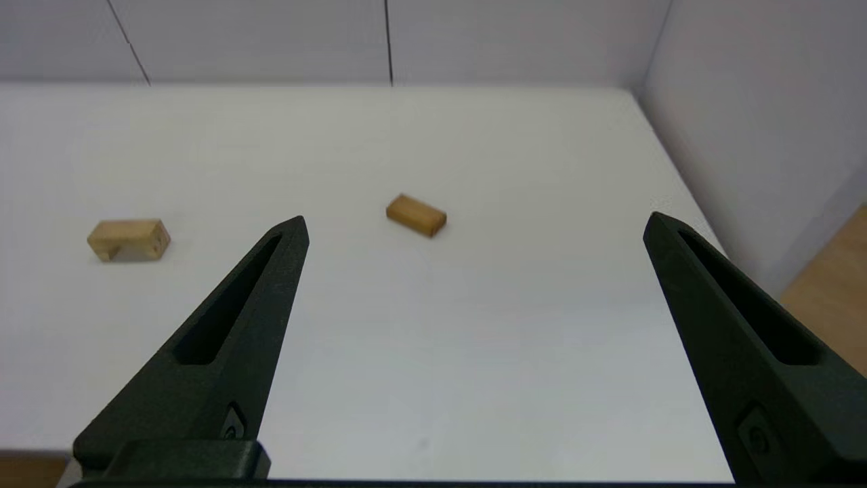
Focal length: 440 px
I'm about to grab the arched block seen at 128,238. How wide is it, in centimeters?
4

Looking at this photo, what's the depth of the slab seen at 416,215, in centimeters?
44

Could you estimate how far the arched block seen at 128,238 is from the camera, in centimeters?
41

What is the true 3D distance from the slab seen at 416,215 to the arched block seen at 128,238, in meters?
0.27

